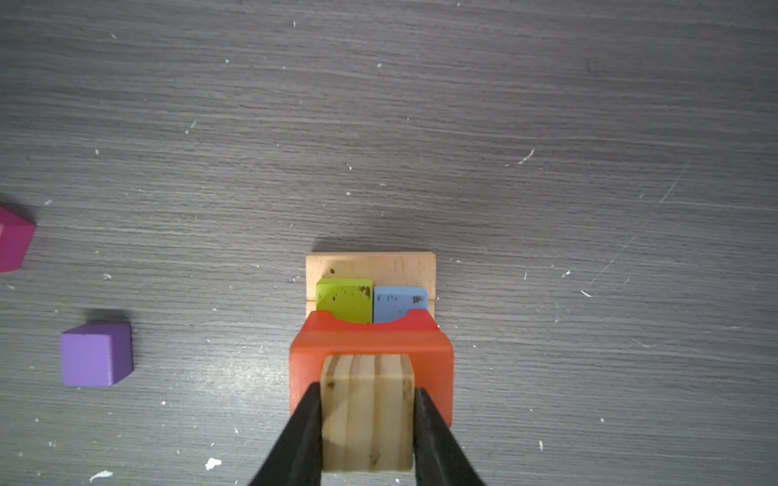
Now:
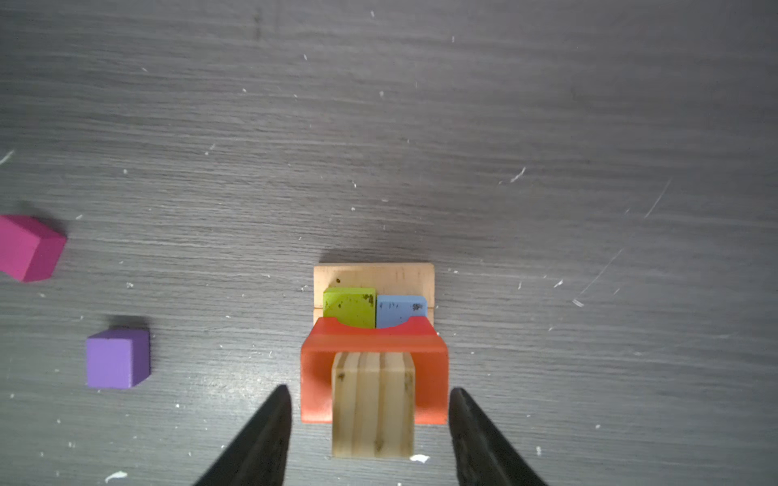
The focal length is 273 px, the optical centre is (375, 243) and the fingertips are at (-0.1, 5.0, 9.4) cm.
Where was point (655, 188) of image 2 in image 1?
[672, 172]
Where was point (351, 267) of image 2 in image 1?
[347, 256]
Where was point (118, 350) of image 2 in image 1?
[96, 346]
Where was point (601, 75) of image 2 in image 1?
[619, 46]
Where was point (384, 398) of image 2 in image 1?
[380, 408]
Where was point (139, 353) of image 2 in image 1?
[119, 349]
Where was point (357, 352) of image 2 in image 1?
[349, 356]
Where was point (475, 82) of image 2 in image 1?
[481, 53]
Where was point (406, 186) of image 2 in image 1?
[406, 169]
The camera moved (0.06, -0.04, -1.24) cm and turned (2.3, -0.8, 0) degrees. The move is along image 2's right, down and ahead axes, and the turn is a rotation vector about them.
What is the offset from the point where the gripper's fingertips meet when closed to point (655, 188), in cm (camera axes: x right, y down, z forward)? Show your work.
In image 1: (672, 172)
Lens distortion: small
With the camera's turn undone = (672, 172) rotated by (-2.3, 0.8, 0) degrees = (678, 183)
Disparity in x = 678 − 655 = 23 px
Pixels from centre = 678 − 375 = 303 px
Depth = (focal length × move right − pixels from centre × move ahead) ÷ disparity = (273 × 0.06 − 303 × (-1.24)) ÷ 23 = (16.38 − (-375.72)) ÷ 23 = 392.1 ÷ 23 = 17.0 cm
Right of the camera ≈ 17.6 cm
Down from the camera ≈ -3.2 cm
From the fingertips = (right, down, depth) − fingertips = (17.6, -3.2, 17.0) − (-0.1, 5.0, 9.4) = (17.7, -8.2, 7.6) cm
Is that point where the fingertips would close? no
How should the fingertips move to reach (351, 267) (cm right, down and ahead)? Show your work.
In image 1: (347, 256)
Lens distortion: small
With the camera's turn undone = (347, 256) rotated by (-2.3, 0.8, 0) degrees = (351, 267)
Disparity in x = 351 − 351 = 0 px, too small to triangulate
Depth ≈ 16.6 cm
Right of the camera ≈ -1.4 cm
Down from the camera ≈ 1.3 cm
From the fingertips = (right, down, depth) − fingertips = (-1.4, 1.3, 16.6) − (-0.1, 5.0, 9.4) = (-1.3, -3.7, 7.2) cm
Is that point where the fingertips would close? no
